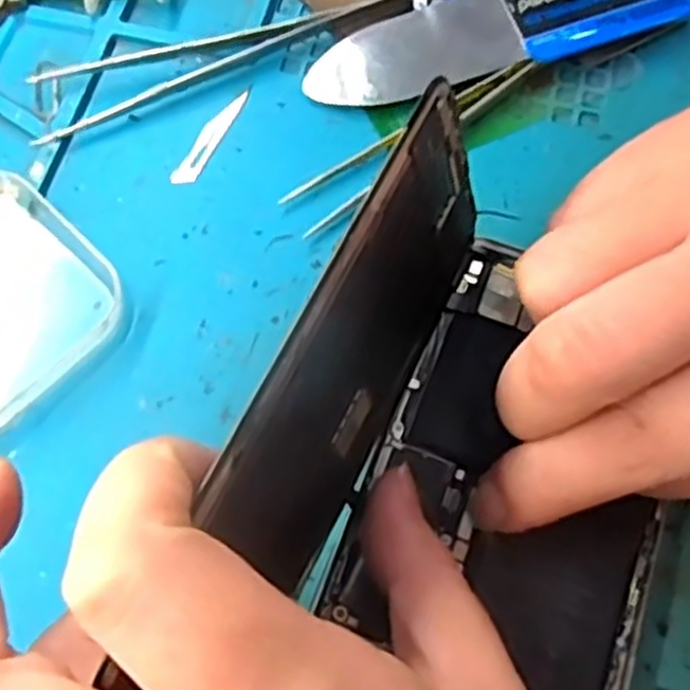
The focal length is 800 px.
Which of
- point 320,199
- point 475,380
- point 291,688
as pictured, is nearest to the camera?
point 291,688

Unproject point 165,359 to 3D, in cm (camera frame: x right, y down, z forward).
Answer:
(-5.1, 0.3, 22.1)

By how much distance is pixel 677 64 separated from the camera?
0.257 metres

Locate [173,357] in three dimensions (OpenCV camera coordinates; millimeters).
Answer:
(-49, 2, 221)

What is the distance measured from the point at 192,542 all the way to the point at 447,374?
0.359 ft

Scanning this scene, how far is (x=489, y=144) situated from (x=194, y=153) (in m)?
0.092

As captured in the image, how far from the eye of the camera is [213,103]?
0.250 meters

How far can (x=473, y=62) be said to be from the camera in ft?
0.815

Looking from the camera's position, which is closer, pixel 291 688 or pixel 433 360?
pixel 291 688

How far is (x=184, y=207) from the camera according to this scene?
0.238 metres

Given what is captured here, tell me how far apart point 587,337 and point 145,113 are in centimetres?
16.0

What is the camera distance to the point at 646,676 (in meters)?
0.196

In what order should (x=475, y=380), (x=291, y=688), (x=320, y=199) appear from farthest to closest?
(x=320, y=199), (x=475, y=380), (x=291, y=688)

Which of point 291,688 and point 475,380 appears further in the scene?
point 475,380

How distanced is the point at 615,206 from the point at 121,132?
0.152m

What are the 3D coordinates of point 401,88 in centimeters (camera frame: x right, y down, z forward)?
(1.7, -8.1, 24.7)

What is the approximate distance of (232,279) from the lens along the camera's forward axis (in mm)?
229

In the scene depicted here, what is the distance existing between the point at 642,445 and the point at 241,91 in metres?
0.162

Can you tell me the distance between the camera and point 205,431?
0.701 ft

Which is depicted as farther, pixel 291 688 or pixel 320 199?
pixel 320 199

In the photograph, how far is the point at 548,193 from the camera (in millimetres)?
241

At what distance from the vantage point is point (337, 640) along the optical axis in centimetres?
12.9
